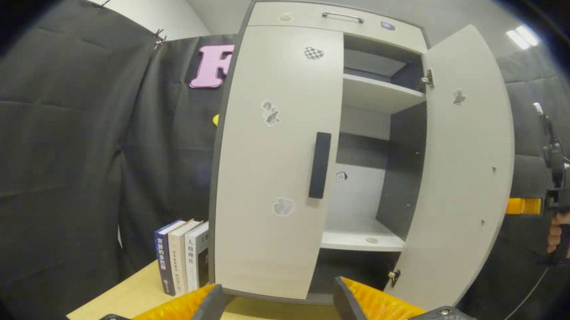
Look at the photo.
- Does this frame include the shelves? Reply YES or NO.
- YES
